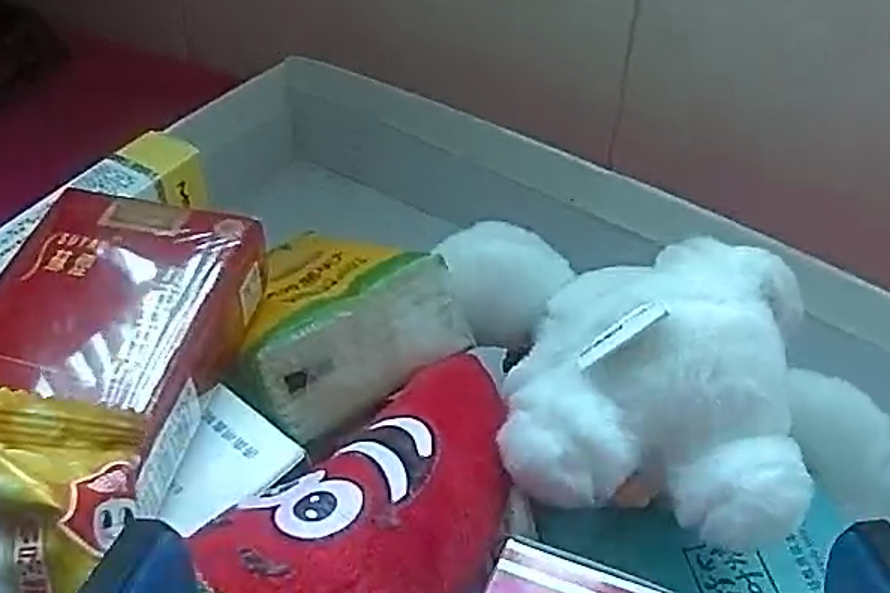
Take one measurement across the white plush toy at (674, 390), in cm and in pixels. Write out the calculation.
True span: about 5.3 cm
Endpoints: (667, 494), (685, 241)
Span in pixels = sqrt((685 - 667)^2 + (494 - 241)^2) = 254 px
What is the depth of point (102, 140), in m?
0.340
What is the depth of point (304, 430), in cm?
19.2
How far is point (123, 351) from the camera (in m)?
0.164
